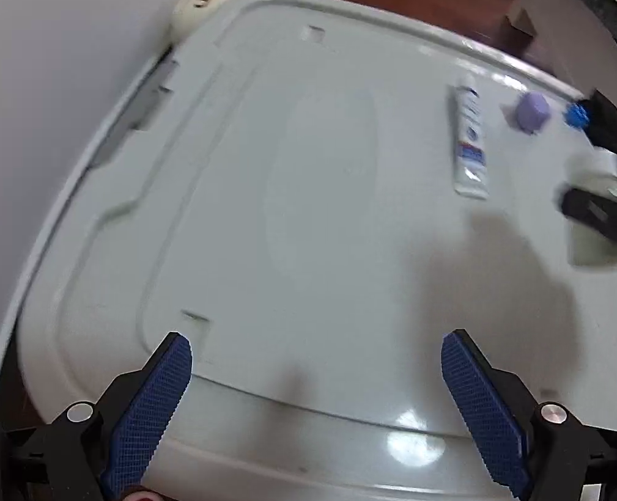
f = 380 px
Camera-to-surface at [605, 138] range?
291 mm

Where along the depth axis is the surface at [68, 365], counting from the camera?
174 mm

between the surface at [151, 435] and the surface at [344, 79] which is further from camera
the surface at [344, 79]

